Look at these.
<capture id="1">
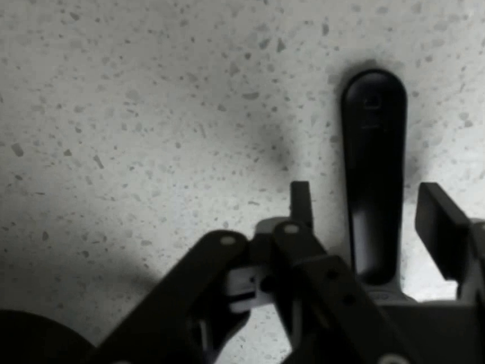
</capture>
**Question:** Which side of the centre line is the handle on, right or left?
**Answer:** right

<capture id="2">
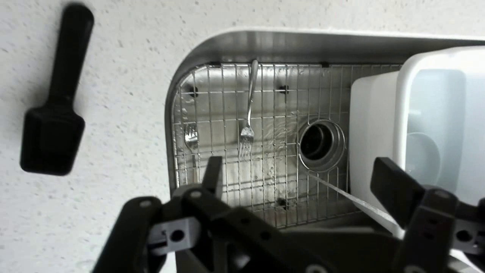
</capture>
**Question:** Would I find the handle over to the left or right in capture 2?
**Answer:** left

